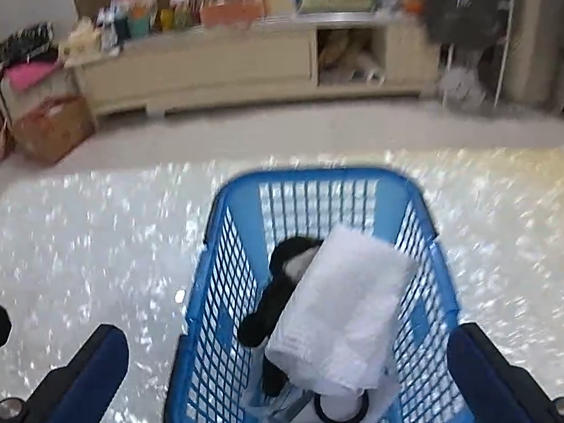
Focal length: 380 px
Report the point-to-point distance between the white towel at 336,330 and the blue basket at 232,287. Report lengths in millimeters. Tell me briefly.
Looks like 98 millimeters.
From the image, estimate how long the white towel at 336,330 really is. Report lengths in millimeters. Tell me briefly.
around 129 millimeters
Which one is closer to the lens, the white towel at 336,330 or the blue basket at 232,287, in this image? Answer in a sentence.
The white towel is closer.
